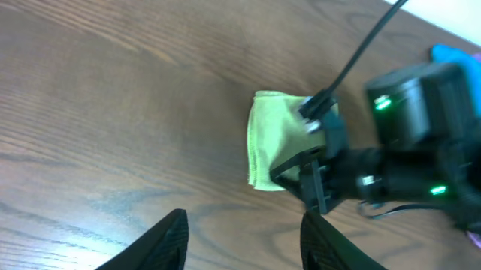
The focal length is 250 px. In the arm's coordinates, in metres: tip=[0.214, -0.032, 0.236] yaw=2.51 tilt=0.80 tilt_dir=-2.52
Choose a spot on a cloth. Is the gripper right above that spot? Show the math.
Cloth: pixel (279, 139)
Going straight down, the gripper lands at: (184, 212)
Offset right in the picture ≈ 0.141 m
Offset up in the picture ≈ 0.113 m
Picture right, in the arm's axes = (cos(yaw), sin(yaw)) = (cos(2.51), sin(2.51)) = (-0.807, 0.590)
Picture up, in the arm's axes = (-sin(yaw), cos(yaw)) = (-0.590, -0.807)
Move = offset right · picture right + offset up · picture up = 0.141 · (-0.807, 0.590) + 0.113 · (-0.590, -0.807) = (-0.180, -0.008) m
Goal = tip + move = (0.214, -0.032) + (-0.180, -0.008) = (0.034, -0.040) m
Length of the move = √((-0.180)² + (-0.008)²) = 0.180 m
Lined up (within 0.02 m)? 0.180 ≥ 0.02, so no
